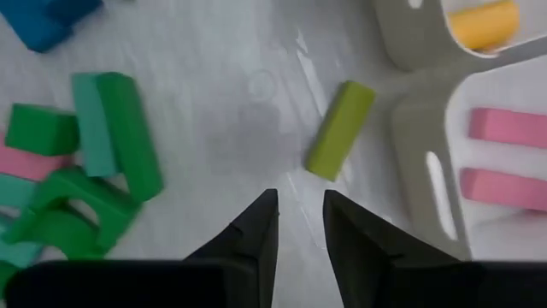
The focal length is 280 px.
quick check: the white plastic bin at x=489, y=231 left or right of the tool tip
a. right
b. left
a.
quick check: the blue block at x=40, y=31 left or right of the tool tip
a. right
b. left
b.
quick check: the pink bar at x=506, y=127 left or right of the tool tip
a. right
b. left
a.
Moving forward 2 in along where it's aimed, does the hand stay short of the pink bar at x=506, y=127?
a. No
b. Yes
b.
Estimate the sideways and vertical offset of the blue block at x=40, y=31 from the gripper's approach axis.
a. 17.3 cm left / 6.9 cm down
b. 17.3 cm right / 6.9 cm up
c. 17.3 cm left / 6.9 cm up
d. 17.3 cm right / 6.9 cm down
c.
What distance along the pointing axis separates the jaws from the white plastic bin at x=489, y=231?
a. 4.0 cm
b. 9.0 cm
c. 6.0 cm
b.
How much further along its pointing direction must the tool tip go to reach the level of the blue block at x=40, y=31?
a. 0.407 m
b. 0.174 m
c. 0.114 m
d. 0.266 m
c.
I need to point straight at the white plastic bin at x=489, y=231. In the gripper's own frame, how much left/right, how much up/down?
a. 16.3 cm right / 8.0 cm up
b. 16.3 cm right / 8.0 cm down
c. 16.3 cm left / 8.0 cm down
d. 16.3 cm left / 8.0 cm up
b.
